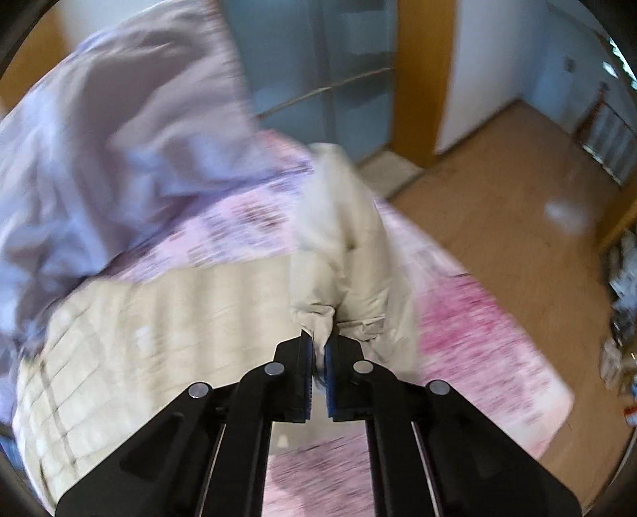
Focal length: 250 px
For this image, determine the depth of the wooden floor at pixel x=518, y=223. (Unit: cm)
104.6 centimeters.

